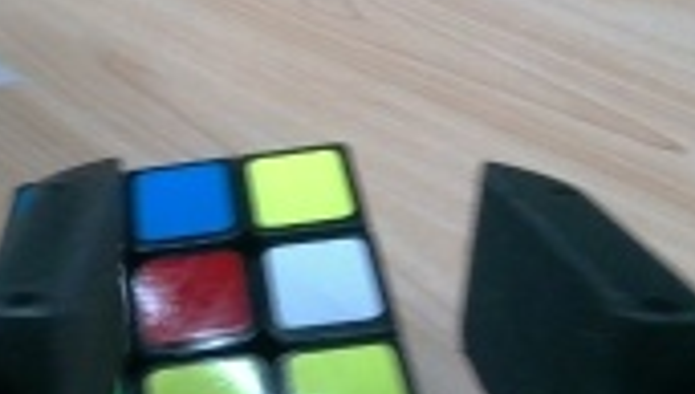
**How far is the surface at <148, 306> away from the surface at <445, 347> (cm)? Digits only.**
9.6

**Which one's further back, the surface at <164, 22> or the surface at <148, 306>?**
surface at <164, 22>

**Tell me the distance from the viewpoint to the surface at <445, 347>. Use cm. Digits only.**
18.7

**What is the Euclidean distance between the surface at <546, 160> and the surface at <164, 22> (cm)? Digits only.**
11.5

